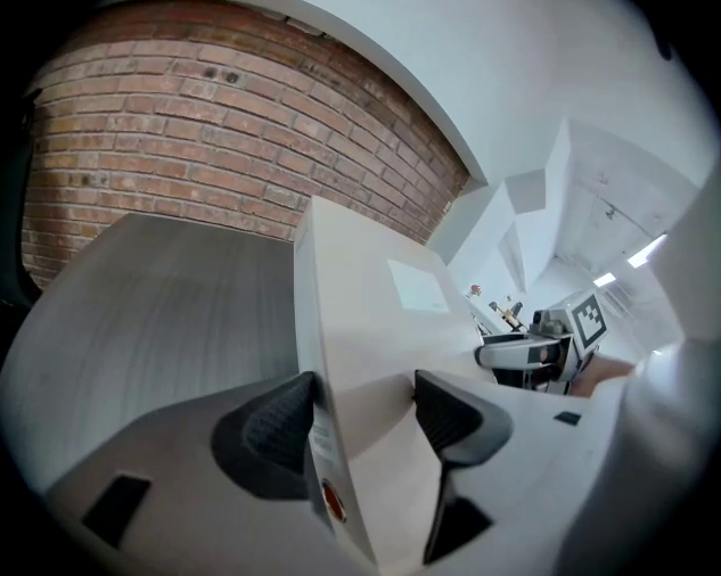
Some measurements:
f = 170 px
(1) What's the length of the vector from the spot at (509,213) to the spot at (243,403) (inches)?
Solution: 50.9
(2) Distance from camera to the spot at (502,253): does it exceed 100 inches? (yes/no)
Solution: no
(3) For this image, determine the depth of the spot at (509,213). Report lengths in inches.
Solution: 31.3
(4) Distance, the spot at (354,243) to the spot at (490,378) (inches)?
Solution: 8.8
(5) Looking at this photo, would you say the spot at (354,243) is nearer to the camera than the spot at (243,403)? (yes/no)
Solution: no
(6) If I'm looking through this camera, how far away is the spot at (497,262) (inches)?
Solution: 63.9
